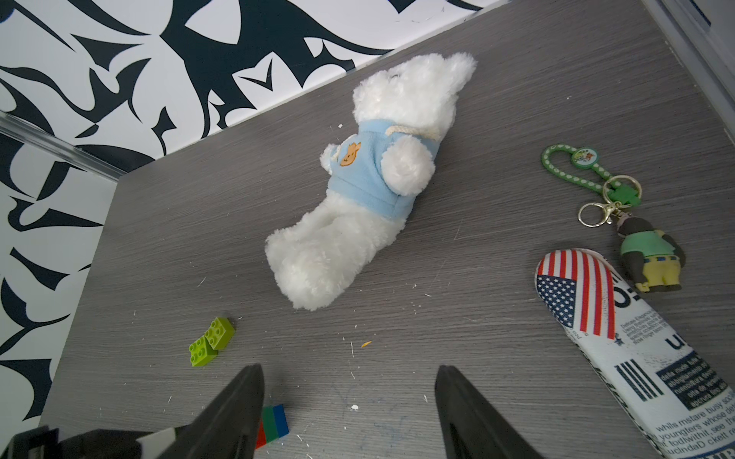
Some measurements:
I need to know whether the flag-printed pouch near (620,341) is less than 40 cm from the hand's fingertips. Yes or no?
yes

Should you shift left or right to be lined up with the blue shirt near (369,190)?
right

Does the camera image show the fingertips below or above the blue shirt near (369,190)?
below

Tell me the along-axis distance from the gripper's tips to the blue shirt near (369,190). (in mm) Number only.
198

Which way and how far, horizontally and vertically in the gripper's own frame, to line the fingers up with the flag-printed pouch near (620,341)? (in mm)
205 to the right, 72 down

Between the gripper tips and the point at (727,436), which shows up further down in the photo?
the point at (727,436)

